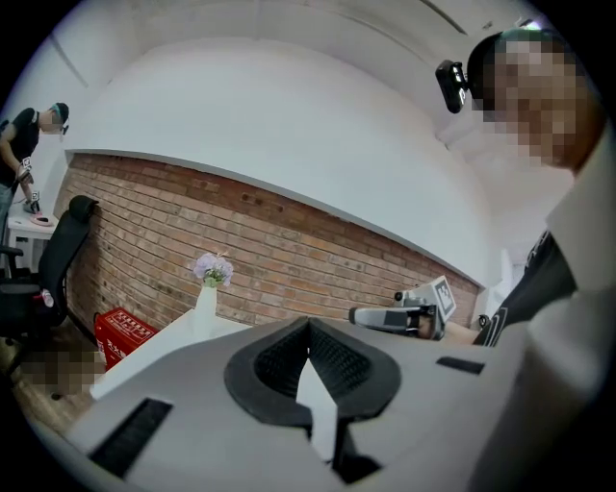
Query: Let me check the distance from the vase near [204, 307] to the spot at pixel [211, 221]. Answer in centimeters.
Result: 43.3 centimetres
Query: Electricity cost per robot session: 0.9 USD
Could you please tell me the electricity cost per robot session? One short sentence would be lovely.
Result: The electricity cost per robot session is 0.9 USD.
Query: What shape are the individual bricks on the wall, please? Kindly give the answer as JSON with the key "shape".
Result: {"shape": "rectangular"}
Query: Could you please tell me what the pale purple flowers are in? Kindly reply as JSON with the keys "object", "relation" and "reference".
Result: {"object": "pale purple flowers", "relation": "in", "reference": "white vase"}
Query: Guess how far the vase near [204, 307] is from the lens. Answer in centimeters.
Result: 42.5 centimetres
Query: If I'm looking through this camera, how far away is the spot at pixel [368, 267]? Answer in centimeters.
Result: 87.4 centimetres
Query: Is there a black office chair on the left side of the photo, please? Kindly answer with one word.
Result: Yes
